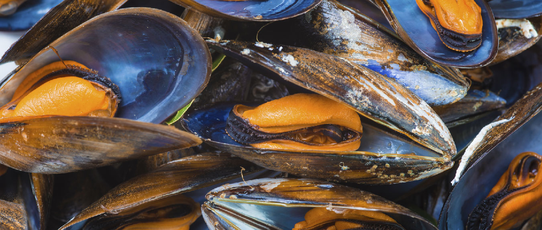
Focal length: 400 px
For a 1cm opening, is the open mussel near (x=353, y=90) narrow enough?
Options: No | Yes

No

What depth does the camera see the steamed mussel near (x=296, y=124) at?
Options: 6cm | 10cm

10cm

I'm curious how long the open mussel near (x=353, y=90) is.
Options: 10cm | 6cm | 3cm

6cm

